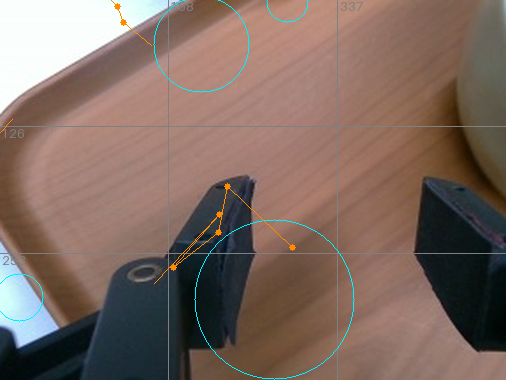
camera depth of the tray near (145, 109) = 15.0 centimeters.
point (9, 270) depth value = 13.7 centimeters.
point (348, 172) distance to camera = 14.4 centimeters.
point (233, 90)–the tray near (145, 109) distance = 3.4 centimeters.
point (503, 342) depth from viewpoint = 7.0 centimeters.
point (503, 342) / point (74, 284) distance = 12.7 centimeters.
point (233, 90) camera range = 15.2 centimeters.
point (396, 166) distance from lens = 14.4 centimeters.
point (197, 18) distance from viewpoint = 15.4 centimeters.
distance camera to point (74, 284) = 13.5 centimeters.
